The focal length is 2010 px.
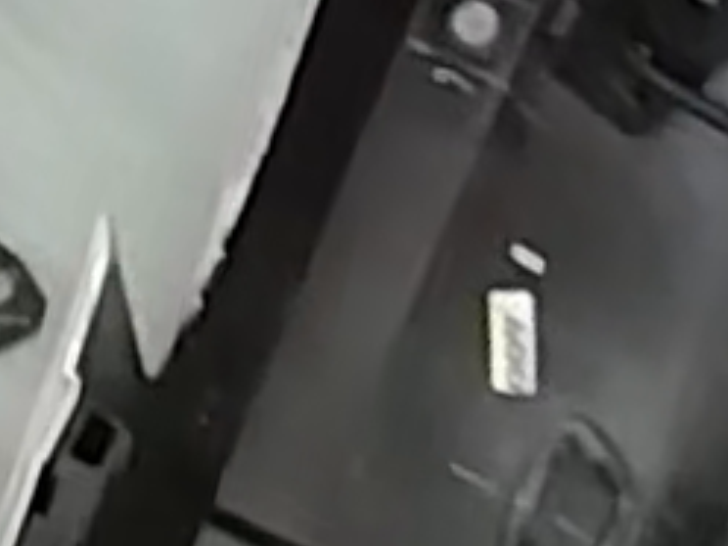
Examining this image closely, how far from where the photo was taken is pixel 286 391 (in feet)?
3.236

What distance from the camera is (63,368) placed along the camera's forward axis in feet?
2.801

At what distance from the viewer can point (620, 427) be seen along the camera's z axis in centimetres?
97.4

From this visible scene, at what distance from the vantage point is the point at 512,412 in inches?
38.37

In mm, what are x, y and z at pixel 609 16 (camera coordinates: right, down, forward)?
(107, -114, 920)

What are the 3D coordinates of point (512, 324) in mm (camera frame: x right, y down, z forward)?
(69, 24, 975)

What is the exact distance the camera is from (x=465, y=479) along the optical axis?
97.9 cm

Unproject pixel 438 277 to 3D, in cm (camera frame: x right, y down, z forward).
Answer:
(3.5, 0.2, 97.6)

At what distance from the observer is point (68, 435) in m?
0.846

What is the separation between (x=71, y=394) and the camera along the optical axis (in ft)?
2.811

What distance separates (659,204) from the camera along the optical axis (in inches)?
37.34

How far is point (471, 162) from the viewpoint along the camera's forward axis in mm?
961
